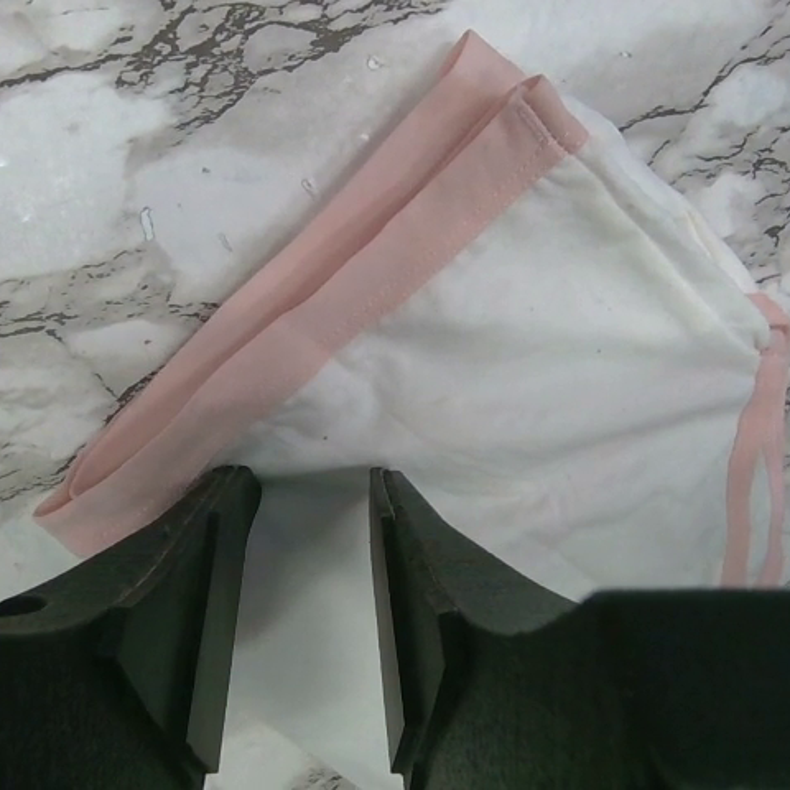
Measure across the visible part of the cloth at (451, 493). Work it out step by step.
Actual size ≈ 17.0 cm
Edges: (255, 707), (702, 221)
Size in pixels = sqrt((702 - 255)^2 + (707 - 221)^2) = 660 px
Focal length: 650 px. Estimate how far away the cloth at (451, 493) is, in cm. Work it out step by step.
Depth = focal length * actual size / size in pixels = 650 * 17.0 / 660 = 16.7 cm
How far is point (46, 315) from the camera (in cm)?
13.6
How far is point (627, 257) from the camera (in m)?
0.158
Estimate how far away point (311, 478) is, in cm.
15.6
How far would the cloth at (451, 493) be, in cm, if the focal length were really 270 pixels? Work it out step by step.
Depth = focal length * actual size / size in pixels = 270 * 17.0 / 660 = 7.0 cm
